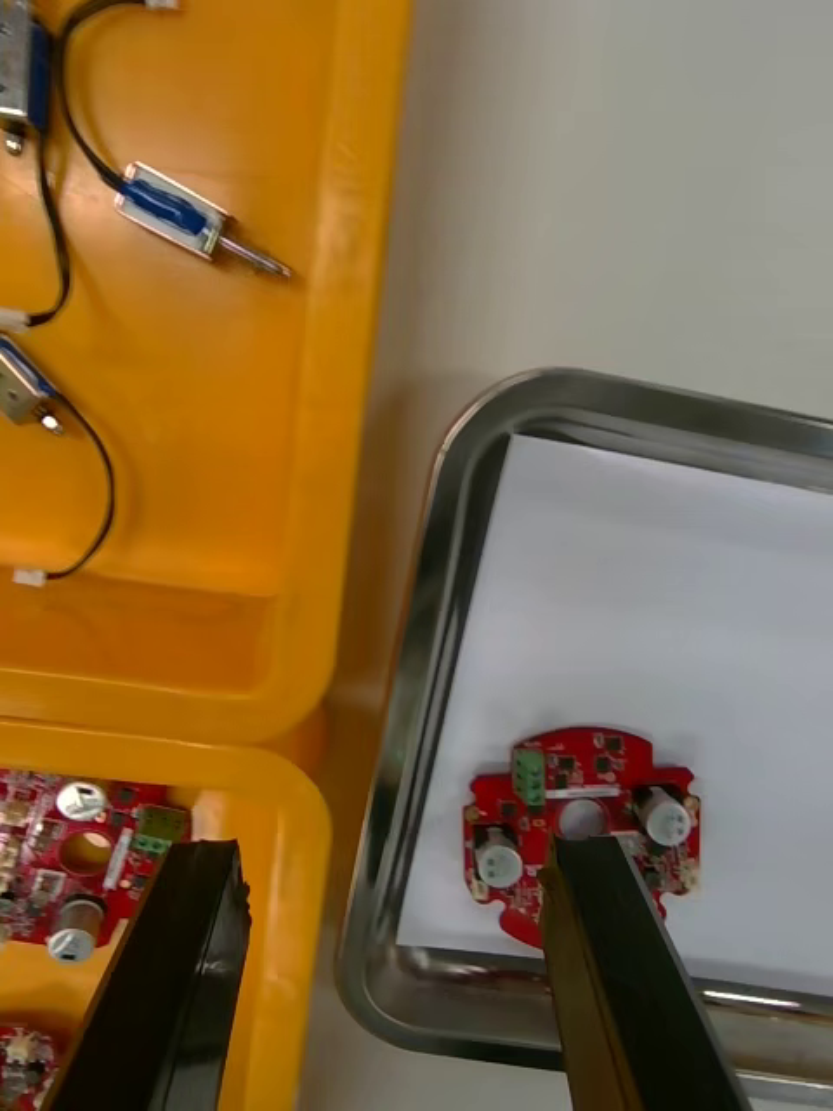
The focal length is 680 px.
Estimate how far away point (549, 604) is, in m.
0.25
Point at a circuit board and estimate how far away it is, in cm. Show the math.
Position in the image: (511, 827)
Opposite edges: (464, 860), (699, 800)
Size in pixels = sqrt((699 - 464)^2 + (860 - 800)^2) = 243 px
Actual size: about 9.4 cm
Depth = focal length * actual size / size in pixels = 680 * 9.4 / 243 = 26.3 cm
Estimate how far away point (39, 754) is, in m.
0.18
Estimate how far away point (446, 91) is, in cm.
21.0
